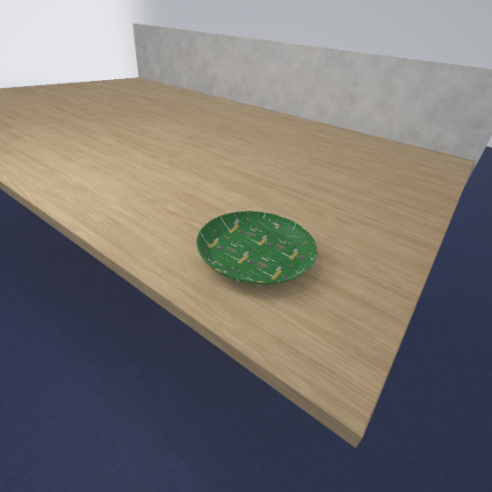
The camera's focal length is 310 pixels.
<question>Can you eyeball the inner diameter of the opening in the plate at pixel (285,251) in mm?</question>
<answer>211</answer>
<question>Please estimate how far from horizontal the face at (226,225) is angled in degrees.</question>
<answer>40</answer>
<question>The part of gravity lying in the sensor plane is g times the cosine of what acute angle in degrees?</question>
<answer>36</answer>
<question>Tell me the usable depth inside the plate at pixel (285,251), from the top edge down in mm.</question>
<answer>24</answer>
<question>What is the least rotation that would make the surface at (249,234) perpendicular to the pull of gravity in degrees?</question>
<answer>0</answer>
